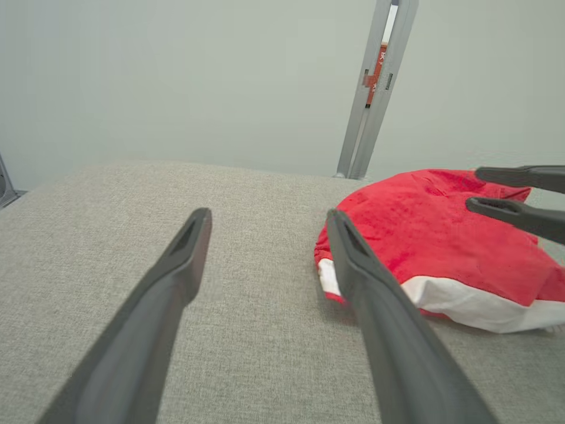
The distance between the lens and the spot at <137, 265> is 10.1 inches.
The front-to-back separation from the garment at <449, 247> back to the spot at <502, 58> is 15.5 inches.
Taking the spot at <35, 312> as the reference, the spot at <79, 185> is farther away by 6.4 inches.
